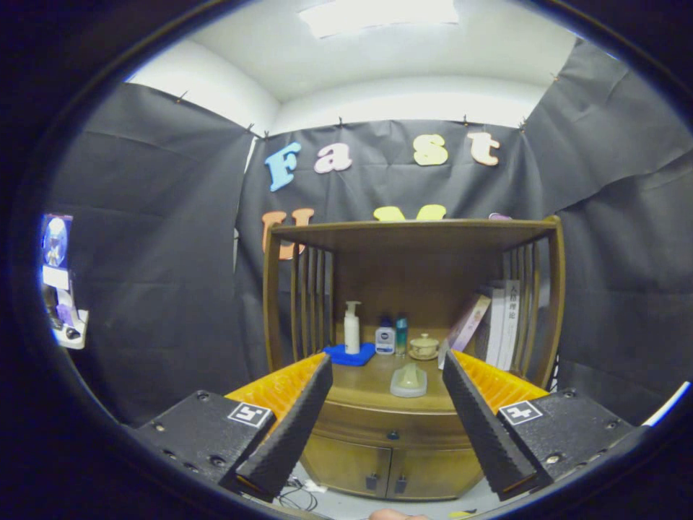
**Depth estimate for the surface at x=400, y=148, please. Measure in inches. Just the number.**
46.3

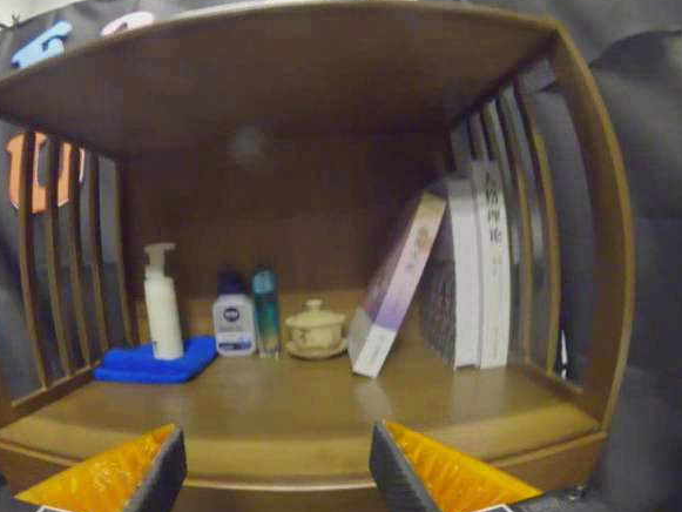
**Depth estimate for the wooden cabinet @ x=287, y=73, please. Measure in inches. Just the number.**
13.1

